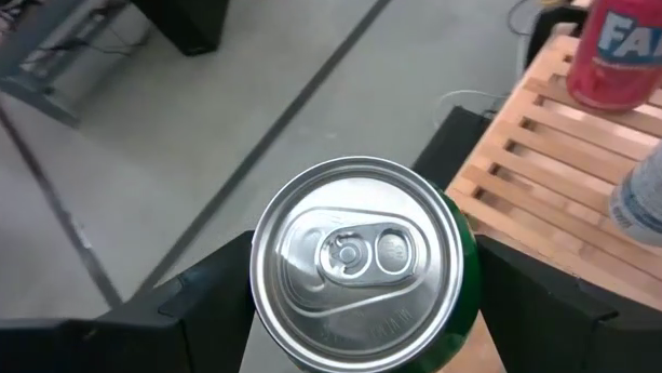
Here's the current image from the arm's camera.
- Please estimate how far point 362,97 lies from point 621,12. Answer in m. Answer in a sentence.
- The straight-line distance between point 362,97 and point 621,12 is 1.47 metres.
- What is the distance between point 391,17 and point 517,12, measured point to point, in m? Answer in a sentence.
- The segment joining point 391,17 and point 517,12 has a length of 0.59 metres.
- Check which of point 621,12 and point 362,97 is farther from the camera. Answer in a sentence.
- Given point 621,12 and point 362,97, the farther one from the lens is point 362,97.
- Estimate depth: point 449,85. Answer in m. Answer in a sentence.
- The distance from the camera to point 449,85 is 1.53 metres.
- Which is further into the scene, point 517,12 or point 93,79? Answer in a sentence.
- Between point 517,12 and point 93,79, the object deeper in the scene is point 93,79.
- How far off is point 97,90 from whoever took this picture, in m? Answer in a sentence.
- Point 97,90 sits 2.41 metres from the camera.
